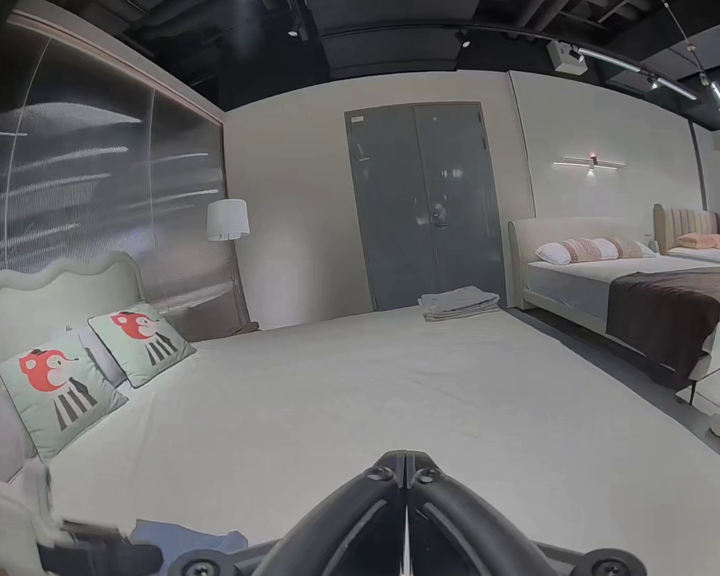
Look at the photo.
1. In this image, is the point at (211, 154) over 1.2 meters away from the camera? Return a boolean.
True
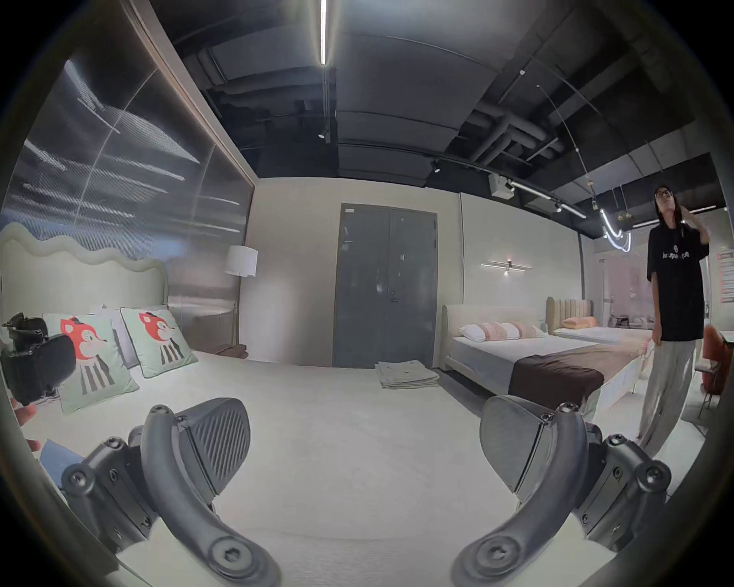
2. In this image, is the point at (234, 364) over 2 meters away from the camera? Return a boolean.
False
